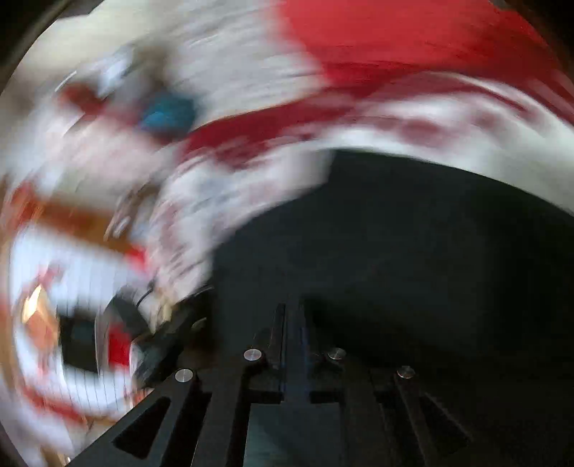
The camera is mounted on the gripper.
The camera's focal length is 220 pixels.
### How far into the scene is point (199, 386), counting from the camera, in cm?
About 6.3 cm

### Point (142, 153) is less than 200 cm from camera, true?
Yes

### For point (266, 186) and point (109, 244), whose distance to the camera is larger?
Point (109, 244)

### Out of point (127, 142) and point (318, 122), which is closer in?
Point (318, 122)

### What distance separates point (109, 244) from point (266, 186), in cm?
About 151.9 cm

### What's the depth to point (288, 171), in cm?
About 19.7 cm

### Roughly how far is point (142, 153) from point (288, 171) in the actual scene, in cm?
About 142.2 cm

